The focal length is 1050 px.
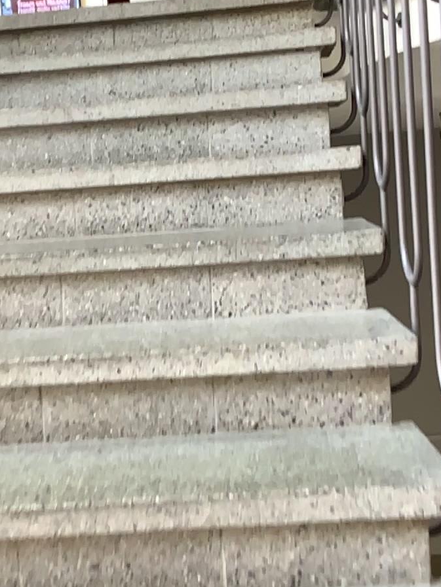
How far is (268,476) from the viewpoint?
1.62 m

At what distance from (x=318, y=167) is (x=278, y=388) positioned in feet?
2.45

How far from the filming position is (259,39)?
307cm

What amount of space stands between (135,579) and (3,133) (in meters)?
1.40

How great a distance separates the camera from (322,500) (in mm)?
1566

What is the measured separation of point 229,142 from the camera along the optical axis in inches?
100

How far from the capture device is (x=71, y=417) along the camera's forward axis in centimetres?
184

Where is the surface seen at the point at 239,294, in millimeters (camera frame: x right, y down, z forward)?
(36, 2, 2057)

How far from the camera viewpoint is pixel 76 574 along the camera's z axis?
156cm

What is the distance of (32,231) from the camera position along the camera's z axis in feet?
7.36

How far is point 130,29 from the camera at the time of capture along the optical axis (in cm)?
313

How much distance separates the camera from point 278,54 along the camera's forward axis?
118 inches

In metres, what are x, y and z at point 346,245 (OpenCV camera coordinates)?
(0.26, -0.10, 2.17)

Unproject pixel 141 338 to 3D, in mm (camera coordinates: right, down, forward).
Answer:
(-140, 80, 1842)
